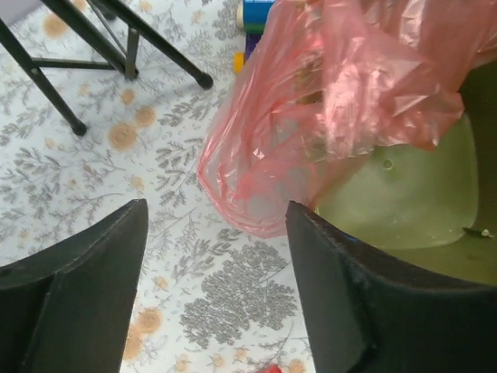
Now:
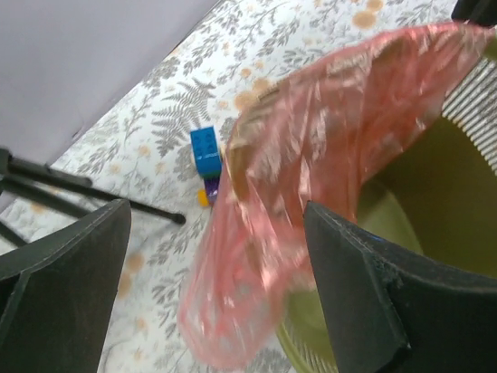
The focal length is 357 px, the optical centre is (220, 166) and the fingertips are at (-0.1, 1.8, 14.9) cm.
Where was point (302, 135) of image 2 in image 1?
out of view
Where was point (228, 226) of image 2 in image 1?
[281, 40]
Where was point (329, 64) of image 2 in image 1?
out of view
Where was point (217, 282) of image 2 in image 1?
[248, 124]
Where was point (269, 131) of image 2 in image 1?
out of view
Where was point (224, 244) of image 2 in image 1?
[269, 66]
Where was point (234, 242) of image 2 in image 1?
[282, 64]
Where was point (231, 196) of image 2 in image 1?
out of view
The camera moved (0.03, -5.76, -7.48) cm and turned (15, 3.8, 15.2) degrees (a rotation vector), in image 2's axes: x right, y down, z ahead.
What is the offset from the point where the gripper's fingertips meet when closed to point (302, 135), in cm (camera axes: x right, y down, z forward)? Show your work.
Same point in image 1: out of view, so can't triangulate
Depth by eye ≈ 25.3 cm
Right of the camera = (x - centre x) * depth / focal length = (302 - 220) * 25.3 / 357 = 5.8 cm
Down from the camera = (y - centre y) * depth / focal length = (135 - 166) * 25.3 / 357 = -2.2 cm
Offset = (right, down, depth) - fingertips = (5.8, -2.2, 25.3) - (-0.1, 1.8, 14.9) = (5.9, -4.0, 10.4) cm
Between the fingers? no
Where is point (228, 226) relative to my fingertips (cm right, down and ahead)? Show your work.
Same point in image 1: (281, 40)
Lens distortion: small
With the camera's turn undone = (281, 40) rotated by (-15, -3.8, -15.2) degrees = (233, 130)
Shift in y = 130 - 226 = -96 px
Pixels from centre = 130 - 166 = -36 px
Depth = (focal length * move down - pixels from centre * move ahead) / shift = (357 * (-5.76) - (-36) * (-7.48)) / (-96) = (-2056.32 - 269.28) / (-96) = -2325.6 / (-96) = 24.2 cm
Right of the camera = (x - centre x) * depth / focal length = (228 - 220) * 24.2 / 357 = 0.5 cm
Down from the camera = (y - centre y) * depth / focal length = (226 - 166) * 24.2 / 357 = 4.1 cm
Offset = (right, down, depth) - fingertips = (0.5, 4.1, 24.2) - (-0.1, 1.8, 14.9) = (0.6, 2.3, 9.3) cm
Between the fingers? no
